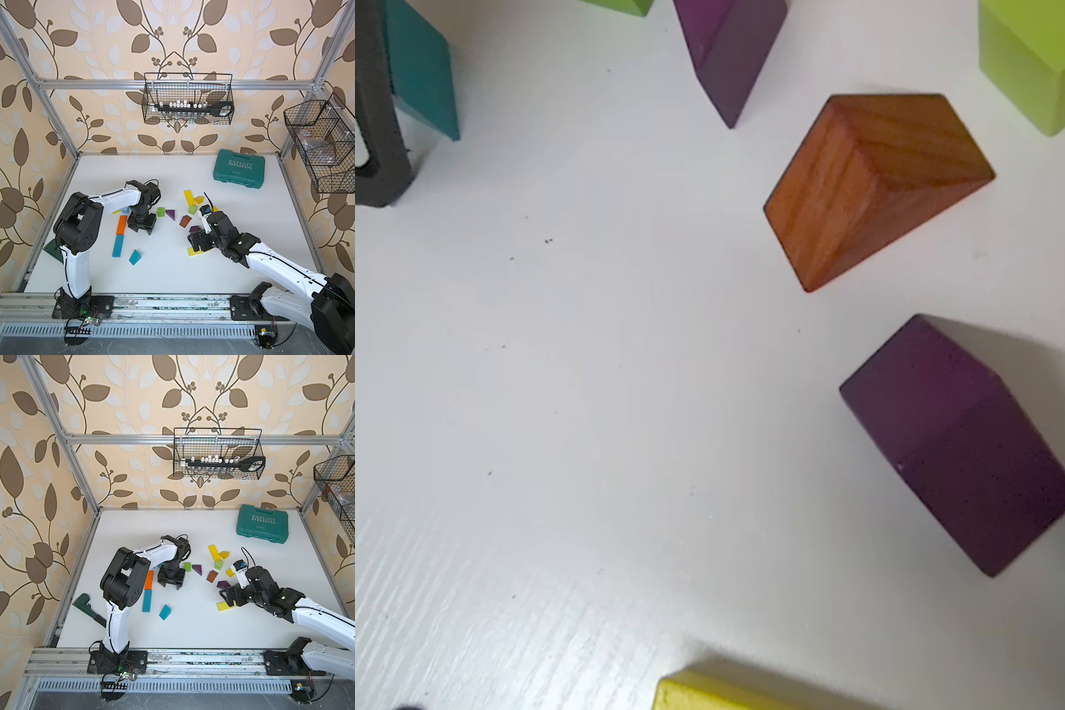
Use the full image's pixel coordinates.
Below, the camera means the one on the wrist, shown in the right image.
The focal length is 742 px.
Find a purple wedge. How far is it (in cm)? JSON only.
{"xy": [958, 441], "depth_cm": 16.2}
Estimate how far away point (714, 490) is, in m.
0.20
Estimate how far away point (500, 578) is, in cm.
20.8
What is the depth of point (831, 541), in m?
0.19
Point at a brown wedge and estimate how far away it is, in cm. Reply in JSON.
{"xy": [869, 183], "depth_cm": 17.8}
